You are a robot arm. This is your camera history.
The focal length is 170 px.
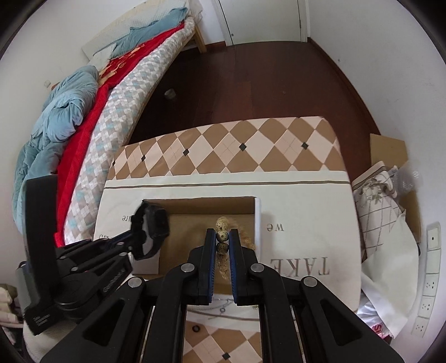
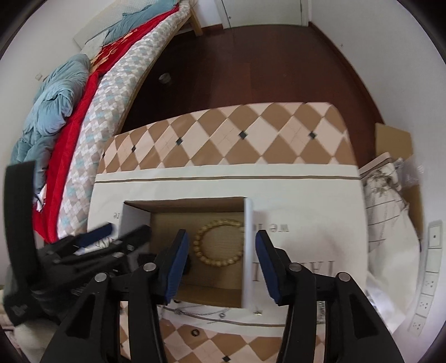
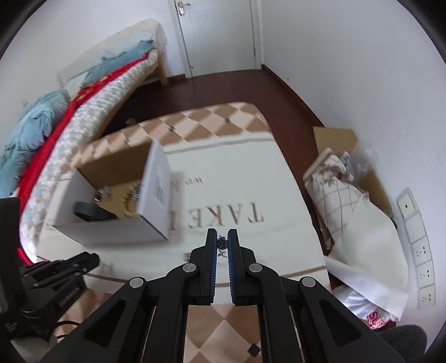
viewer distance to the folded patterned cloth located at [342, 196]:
47cm.
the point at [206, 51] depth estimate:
152cm.
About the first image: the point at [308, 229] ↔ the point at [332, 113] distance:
96cm.
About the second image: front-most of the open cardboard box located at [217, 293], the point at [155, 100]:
The open cardboard box located at [217, 293].
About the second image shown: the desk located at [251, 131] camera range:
28cm.
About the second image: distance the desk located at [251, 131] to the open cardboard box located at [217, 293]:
26cm.
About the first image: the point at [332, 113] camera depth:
82cm.
